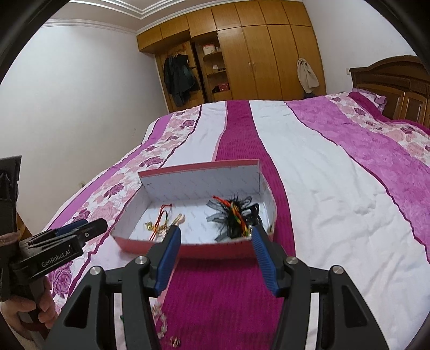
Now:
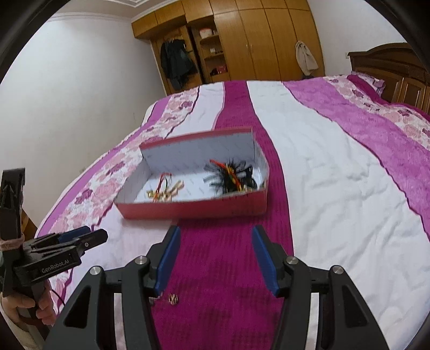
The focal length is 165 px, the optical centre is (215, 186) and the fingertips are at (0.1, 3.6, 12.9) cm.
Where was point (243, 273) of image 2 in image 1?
[247, 319]
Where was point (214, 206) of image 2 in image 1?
[218, 250]
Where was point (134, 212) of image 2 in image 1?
[132, 246]
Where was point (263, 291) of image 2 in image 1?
[267, 336]
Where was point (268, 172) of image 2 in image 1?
[275, 211]
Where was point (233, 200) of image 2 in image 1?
[238, 245]
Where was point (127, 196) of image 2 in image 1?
[124, 227]
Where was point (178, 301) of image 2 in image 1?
[180, 343]
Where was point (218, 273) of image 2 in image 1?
[221, 319]
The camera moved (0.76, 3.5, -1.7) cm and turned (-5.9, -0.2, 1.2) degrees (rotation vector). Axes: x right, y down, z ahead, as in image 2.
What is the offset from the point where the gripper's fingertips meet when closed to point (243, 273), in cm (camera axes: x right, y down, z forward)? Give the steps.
In image 1: (247, 319)
Lens distortion: too large to triangulate
Estimated depth ≈ 17.5 cm
Right of the camera ≈ 3.3 cm
Down from the camera ≈ 10.3 cm
Offset = (right, down, depth) - fingertips = (3.3, 10.3, 17.5) - (0.1, 3.6, 12.9) = (3.2, 6.7, 4.6) cm
Is that point where the fingertips would close? no
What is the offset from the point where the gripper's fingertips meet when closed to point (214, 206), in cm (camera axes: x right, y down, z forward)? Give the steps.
In image 1: (218, 250)
Lens distortion: too large to triangulate
Estimated depth ≈ 23.7 cm
Right of the camera = (x - centre x) * depth / focal length = (214 - 215) * 23.7 / 165 = -0.1 cm
Down from the camera = (y - centre y) * depth / focal length = (206 - 186) * 23.7 / 165 = 2.9 cm
Offset = (right, down, depth) - fingertips = (-0.1, 2.9, 23.7) - (0.1, 3.6, 12.9) = (-0.2, -0.7, 10.8) cm
Is that point where the fingertips would close? no
